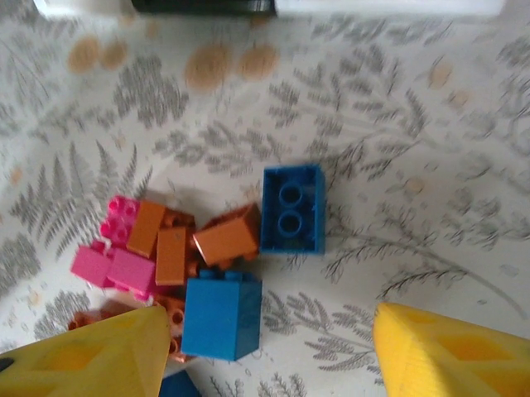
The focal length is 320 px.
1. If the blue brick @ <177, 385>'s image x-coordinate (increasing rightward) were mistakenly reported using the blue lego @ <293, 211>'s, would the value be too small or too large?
Too large
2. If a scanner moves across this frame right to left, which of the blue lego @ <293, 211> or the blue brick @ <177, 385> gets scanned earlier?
The blue lego
